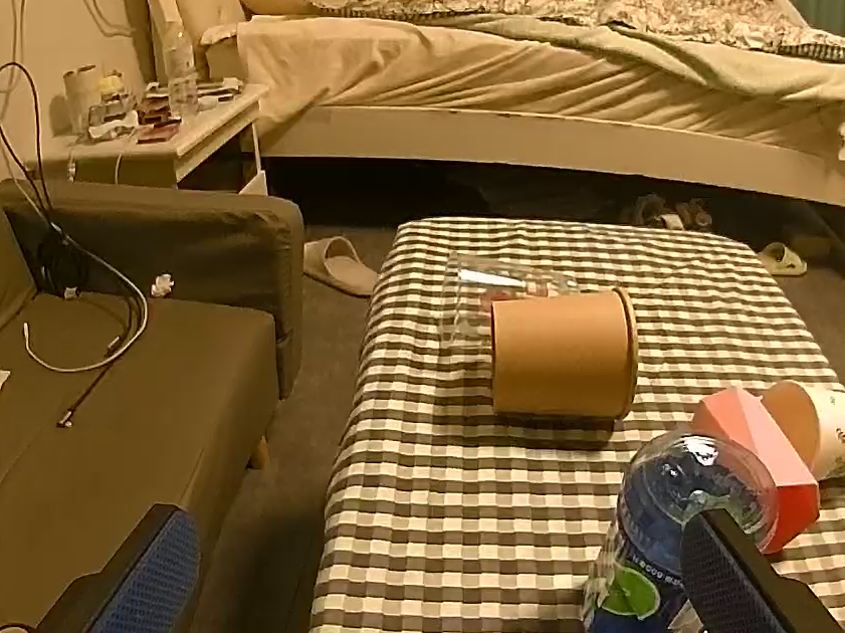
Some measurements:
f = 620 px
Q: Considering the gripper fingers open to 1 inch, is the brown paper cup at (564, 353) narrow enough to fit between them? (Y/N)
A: N.
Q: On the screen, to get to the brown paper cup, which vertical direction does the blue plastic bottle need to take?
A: Up.
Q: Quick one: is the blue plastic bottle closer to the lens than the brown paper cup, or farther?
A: Closer.
